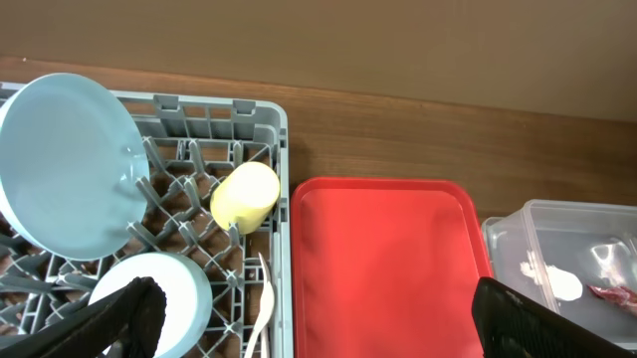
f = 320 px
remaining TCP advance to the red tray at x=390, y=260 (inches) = 12
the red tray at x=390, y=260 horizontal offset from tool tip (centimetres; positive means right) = 10
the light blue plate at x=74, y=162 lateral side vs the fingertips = left
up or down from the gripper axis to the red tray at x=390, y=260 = down
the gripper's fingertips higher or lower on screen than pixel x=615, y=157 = lower
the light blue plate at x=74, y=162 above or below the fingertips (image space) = above
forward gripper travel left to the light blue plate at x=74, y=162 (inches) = 9
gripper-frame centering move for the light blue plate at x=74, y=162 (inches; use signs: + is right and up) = [-10, -2]
